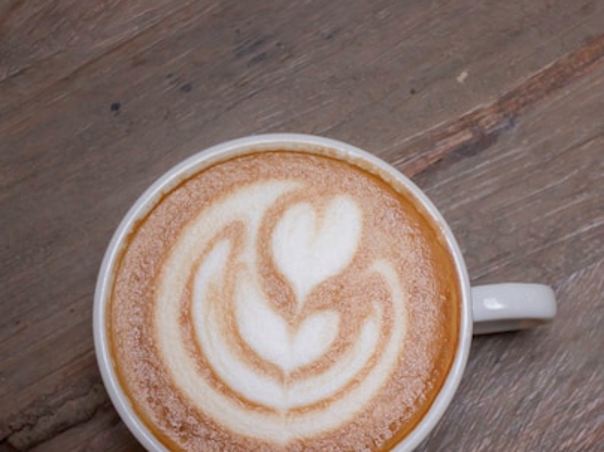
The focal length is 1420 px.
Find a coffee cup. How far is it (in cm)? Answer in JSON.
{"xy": [291, 318], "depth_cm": 36.5}
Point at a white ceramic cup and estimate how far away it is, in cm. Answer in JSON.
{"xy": [474, 322], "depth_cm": 38.0}
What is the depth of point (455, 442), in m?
0.406
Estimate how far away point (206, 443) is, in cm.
36.3
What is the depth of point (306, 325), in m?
0.365
